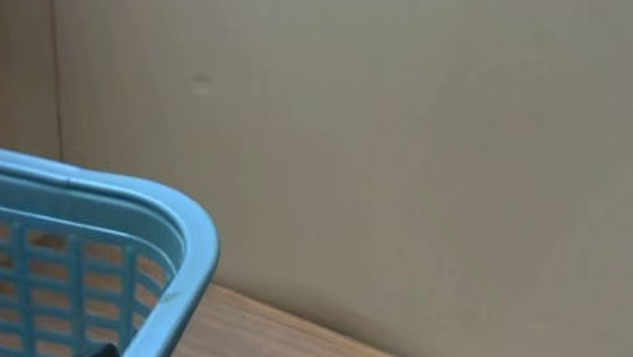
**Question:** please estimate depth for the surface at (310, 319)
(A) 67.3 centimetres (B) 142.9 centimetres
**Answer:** (A)

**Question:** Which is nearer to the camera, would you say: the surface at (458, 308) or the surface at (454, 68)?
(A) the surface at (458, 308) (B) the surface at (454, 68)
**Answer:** (B)

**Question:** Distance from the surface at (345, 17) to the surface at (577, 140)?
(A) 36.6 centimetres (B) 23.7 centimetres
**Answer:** (B)

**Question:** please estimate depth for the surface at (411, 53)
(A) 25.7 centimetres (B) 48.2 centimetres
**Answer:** (B)

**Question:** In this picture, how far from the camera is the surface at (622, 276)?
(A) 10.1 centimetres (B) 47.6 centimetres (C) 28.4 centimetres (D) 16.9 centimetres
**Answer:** (B)

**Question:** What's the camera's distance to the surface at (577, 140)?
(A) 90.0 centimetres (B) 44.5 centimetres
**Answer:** (B)

